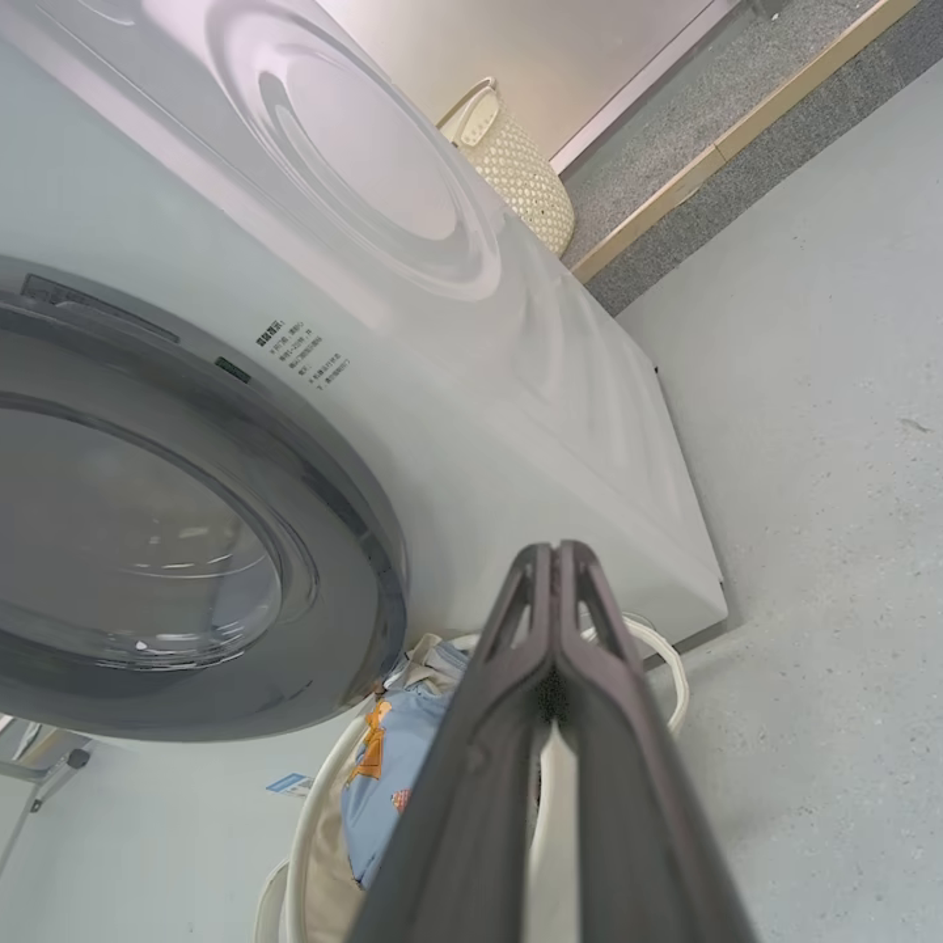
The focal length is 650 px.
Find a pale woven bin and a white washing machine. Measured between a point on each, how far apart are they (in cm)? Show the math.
Pale woven bin: at (481, 129), depth ≈ 95.6 cm
White washing machine: at (184, 384), depth ≈ 34.7 cm
Difference in the image plane ≈ 47.3 cm
Depth difference = 95.6 - 34.7 = 60.9 cm
Distance = √(difference in the image plane² + depth difference²) = √(47.3² + 60.9²) = 77.1 cm
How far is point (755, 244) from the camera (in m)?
0.947
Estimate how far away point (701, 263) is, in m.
1.010
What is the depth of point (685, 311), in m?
0.972
